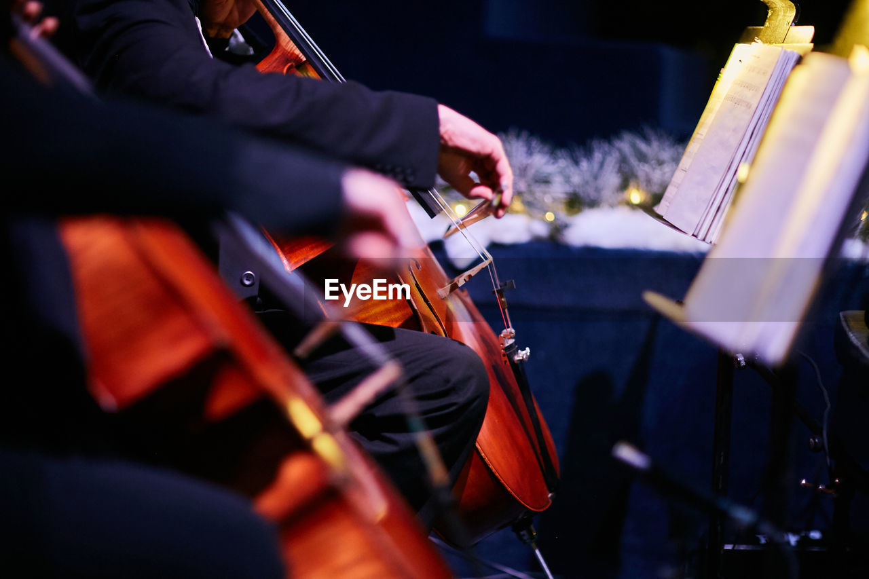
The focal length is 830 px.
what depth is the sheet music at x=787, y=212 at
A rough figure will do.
roughly 78 centimeters
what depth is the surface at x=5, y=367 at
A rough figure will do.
roughly 62 centimeters
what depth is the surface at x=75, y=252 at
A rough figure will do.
roughly 64 centimeters
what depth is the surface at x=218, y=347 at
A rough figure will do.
roughly 62 centimeters
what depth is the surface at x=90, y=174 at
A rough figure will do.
roughly 56 centimeters
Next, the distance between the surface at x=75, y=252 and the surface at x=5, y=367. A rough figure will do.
roughly 10 centimeters
